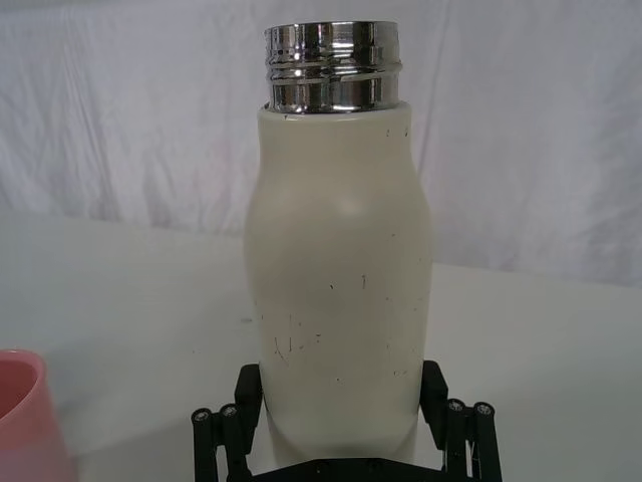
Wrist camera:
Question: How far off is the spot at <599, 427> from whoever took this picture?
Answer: ~248 mm

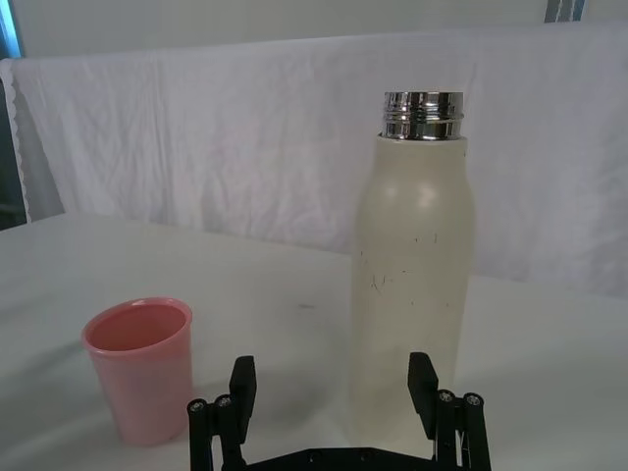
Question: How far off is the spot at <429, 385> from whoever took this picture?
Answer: ~152 mm

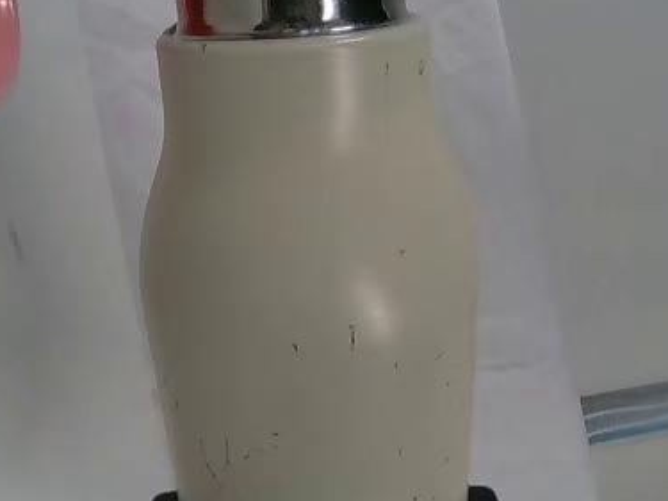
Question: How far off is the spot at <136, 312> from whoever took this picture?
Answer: ~472 mm

